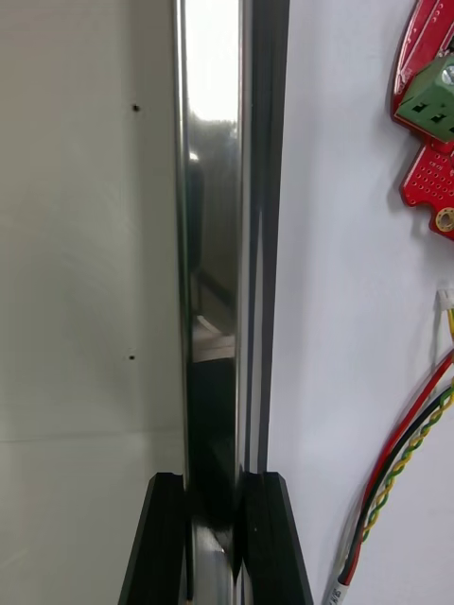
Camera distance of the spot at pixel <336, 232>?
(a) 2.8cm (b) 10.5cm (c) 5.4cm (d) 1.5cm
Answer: b
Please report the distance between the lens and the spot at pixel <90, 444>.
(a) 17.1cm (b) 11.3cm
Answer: b
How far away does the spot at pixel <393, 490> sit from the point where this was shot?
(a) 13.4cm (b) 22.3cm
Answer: a
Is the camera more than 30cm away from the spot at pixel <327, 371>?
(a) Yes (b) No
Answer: b
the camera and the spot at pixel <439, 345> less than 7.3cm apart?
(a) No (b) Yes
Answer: a
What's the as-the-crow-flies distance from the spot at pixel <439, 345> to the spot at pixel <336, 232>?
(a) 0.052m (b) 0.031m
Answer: a
